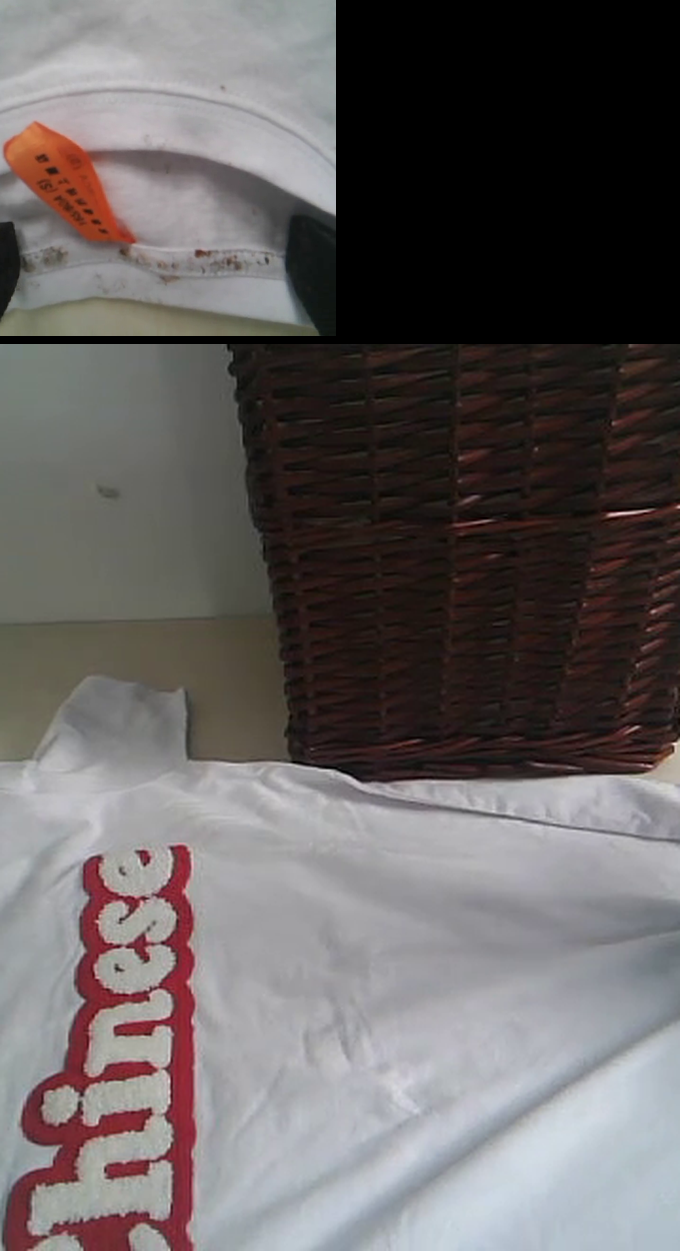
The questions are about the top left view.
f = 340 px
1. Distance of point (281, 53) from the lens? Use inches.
About 4.2in.
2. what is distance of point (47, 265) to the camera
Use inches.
Roughly 5.2in.
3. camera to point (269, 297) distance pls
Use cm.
Roughly 13.2cm from the viewpoint.
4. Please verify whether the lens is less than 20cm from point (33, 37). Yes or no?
Yes.
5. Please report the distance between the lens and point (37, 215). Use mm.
Its depth is about 123mm.
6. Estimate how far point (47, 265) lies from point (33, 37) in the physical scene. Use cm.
About 8.3cm apart.
